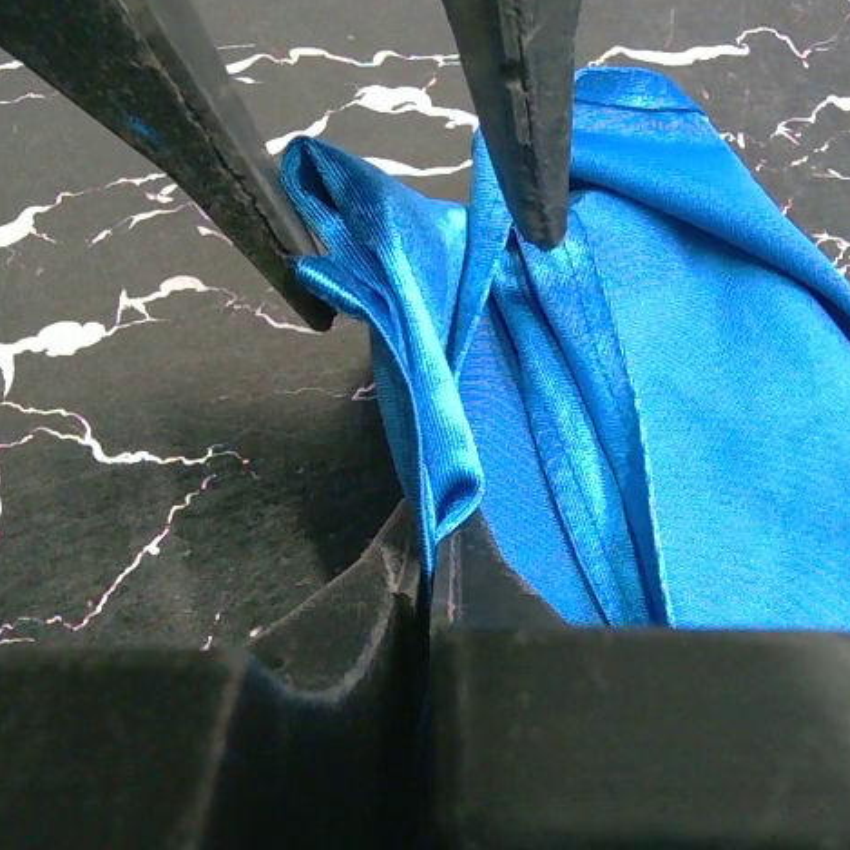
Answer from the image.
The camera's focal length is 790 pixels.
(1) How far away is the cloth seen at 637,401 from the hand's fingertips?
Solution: Roughly 4.7 centimeters.
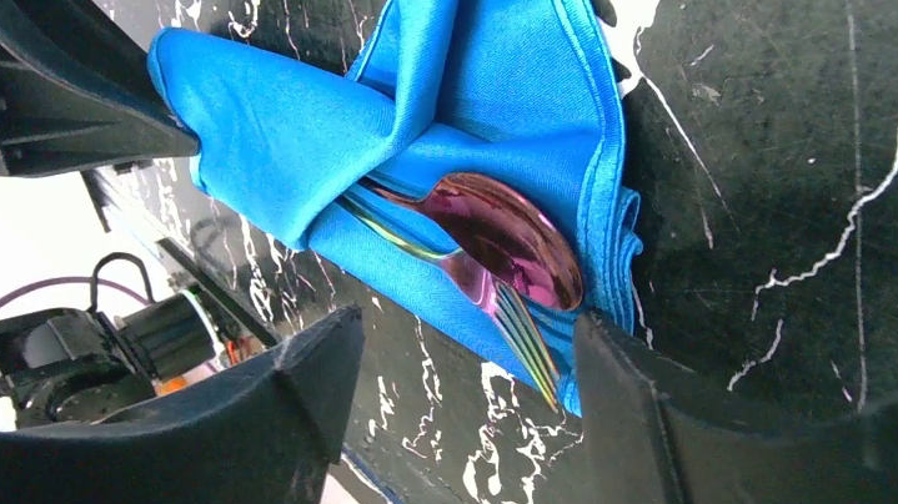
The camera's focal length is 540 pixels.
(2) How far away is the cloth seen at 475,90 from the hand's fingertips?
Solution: Roughly 6.3 centimeters.
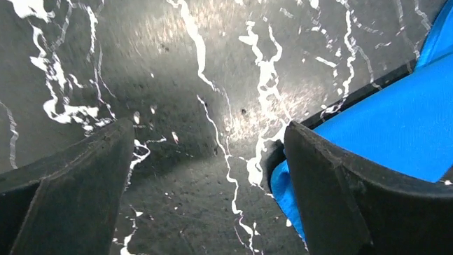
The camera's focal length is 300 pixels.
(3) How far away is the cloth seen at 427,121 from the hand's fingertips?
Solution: Roughly 17.7 centimeters.
